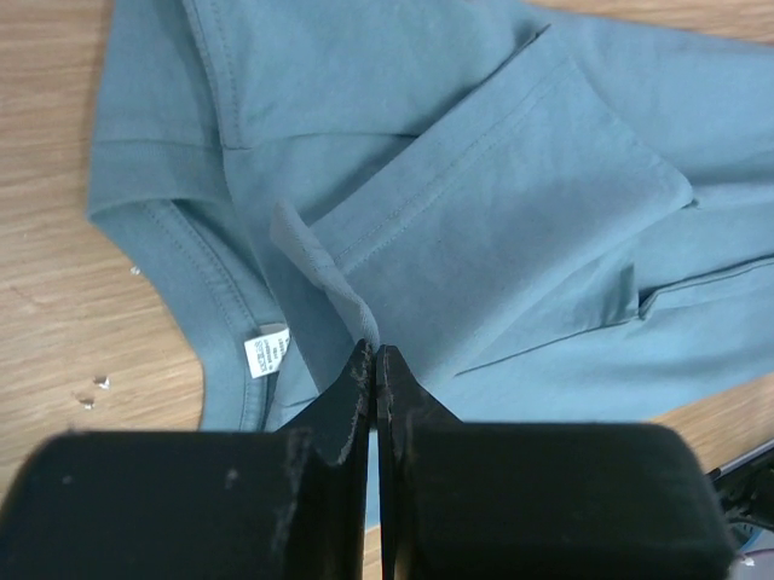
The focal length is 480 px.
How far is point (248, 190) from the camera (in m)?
0.20
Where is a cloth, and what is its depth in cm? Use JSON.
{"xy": [514, 192], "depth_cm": 23.4}
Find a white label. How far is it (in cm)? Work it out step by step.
Pixel: (267, 349)
Opposite edges: (263, 326), (274, 371)
Size in the image = √((274 − 263)² + (371 − 326)²) = 46 px
Actual size ≈ 2.2 cm
Depth = focal length × actual size / size in the image = 480 × 2.2 / 46 = 23.0 cm
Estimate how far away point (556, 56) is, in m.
0.23
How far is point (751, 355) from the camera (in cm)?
40.2
